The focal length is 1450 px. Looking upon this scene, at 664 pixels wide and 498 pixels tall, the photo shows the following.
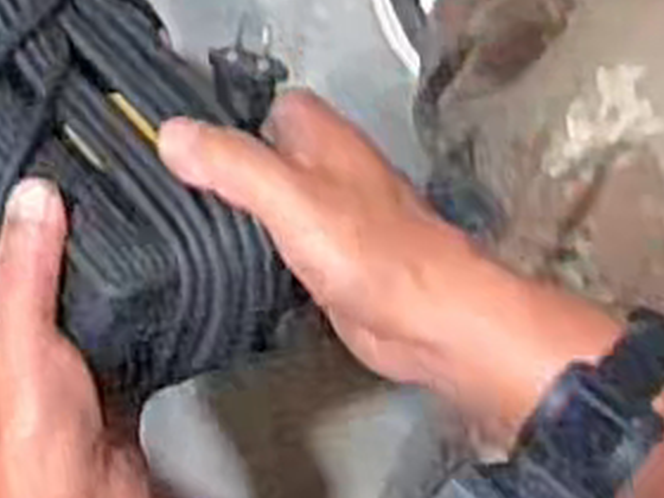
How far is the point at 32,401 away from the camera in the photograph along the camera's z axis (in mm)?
491

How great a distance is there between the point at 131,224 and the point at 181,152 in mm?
32

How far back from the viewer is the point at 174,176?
0.514 m

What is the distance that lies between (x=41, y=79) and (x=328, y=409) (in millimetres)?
487

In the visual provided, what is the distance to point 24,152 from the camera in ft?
1.670

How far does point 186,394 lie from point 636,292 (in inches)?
19.65

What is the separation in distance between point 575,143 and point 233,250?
0.126m

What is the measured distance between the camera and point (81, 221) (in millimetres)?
502

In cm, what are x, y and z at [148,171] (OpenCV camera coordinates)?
(-6.5, -2.7, 51.3)

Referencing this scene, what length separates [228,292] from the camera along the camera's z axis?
523mm

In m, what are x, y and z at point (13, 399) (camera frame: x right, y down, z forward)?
(-0.109, 0.052, 0.489)

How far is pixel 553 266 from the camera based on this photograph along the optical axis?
1.790ft

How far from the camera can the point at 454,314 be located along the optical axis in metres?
0.506

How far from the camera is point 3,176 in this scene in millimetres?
508

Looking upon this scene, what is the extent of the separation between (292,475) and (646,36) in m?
0.518

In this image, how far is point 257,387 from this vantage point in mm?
974

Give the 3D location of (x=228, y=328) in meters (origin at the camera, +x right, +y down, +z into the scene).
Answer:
(-0.037, 0.029, 0.527)
